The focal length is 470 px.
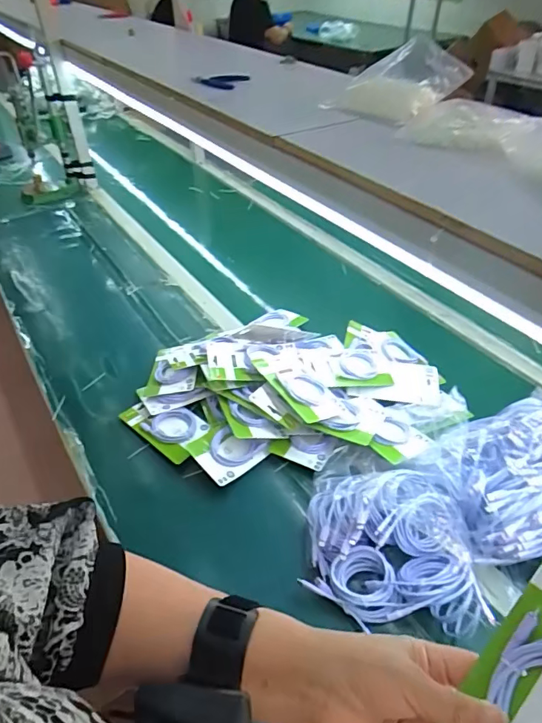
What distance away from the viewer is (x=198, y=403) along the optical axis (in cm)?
94.7

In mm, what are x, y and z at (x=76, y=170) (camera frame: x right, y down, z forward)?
(-731, -717, 1771)

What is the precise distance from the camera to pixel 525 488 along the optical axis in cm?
68.7

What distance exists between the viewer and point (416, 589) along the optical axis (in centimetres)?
63.9

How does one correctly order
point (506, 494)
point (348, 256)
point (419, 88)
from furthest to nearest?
point (348, 256)
point (419, 88)
point (506, 494)

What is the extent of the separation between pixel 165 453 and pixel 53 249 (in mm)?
993

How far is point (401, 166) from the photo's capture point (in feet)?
2.503

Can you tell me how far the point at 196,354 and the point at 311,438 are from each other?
12.37 inches

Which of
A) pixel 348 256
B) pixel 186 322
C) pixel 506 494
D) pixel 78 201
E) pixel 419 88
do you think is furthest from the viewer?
pixel 78 201

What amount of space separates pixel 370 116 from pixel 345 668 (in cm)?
83.2

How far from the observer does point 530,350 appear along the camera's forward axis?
3.525 ft

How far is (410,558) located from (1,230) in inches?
64.09

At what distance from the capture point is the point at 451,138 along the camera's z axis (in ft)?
2.463

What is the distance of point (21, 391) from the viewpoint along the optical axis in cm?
218.7

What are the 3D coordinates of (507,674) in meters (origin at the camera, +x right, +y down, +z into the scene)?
(0.147, 0.194, 0.293)

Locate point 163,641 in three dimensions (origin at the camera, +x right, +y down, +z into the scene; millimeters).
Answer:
(-74, 193, 325)

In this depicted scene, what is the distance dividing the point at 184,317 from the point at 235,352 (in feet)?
1.041

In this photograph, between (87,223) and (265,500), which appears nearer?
(265,500)

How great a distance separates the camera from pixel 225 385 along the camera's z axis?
0.904m

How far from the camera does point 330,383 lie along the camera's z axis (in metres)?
0.923

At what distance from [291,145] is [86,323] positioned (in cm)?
77.4

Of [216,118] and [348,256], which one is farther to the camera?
[348,256]

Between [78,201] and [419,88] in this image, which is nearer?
[419,88]
